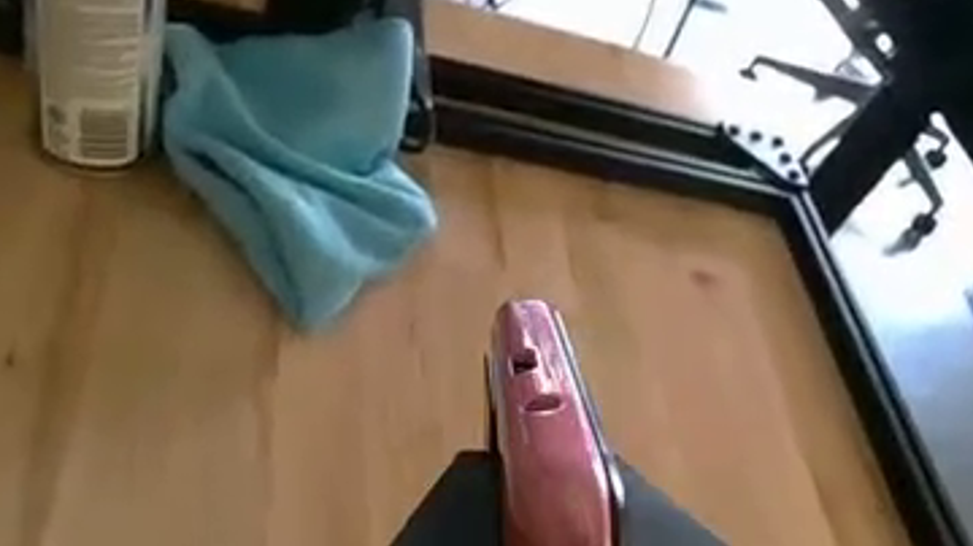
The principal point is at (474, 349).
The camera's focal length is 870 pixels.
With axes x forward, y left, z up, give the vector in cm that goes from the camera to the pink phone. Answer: (8.1, -0.8, -1.2)
